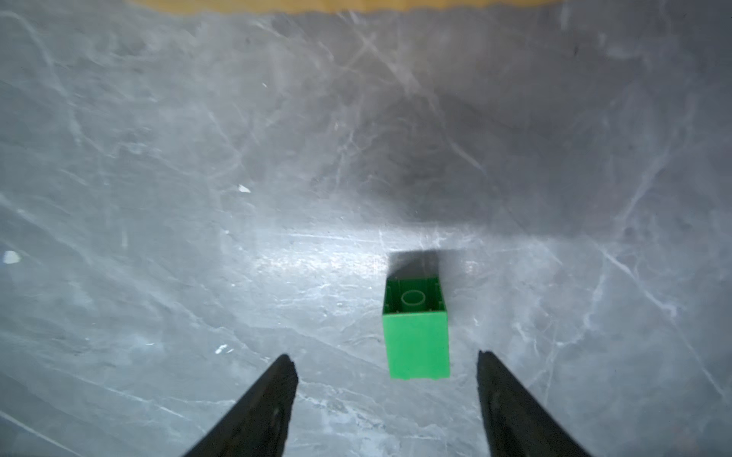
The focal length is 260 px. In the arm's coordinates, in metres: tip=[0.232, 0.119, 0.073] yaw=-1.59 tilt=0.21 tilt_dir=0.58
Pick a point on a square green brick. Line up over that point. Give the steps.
Square green brick: at (415, 313)
Spot straight below the gripper: (387, 304)
Error right in the picture ~ 0.015 m
Error up in the picture ~ 0.000 m
Picture right, in the arm's axes = (cos(yaw), sin(yaw)) = (cos(-1.59), sin(-1.59)) = (-0.019, -1.000)
Picture up, in the arm's axes = (-sin(yaw), cos(yaw)) = (1.000, -0.019)
Move = error right * picture right + error up * picture up = 0.015 * (-0.019, -1.000) + 0.000 * (1.000, -0.019) = (0.000, -0.015) m
Target = tip + move = (0.232, 0.119) + (0.000, -0.015) = (0.232, 0.104) m
Length of the move = sqrt(0.000**2 + (-0.015)**2) = 0.015 m
Already lined up (within 0.02 m)? 0.015 < 0.02, so yes
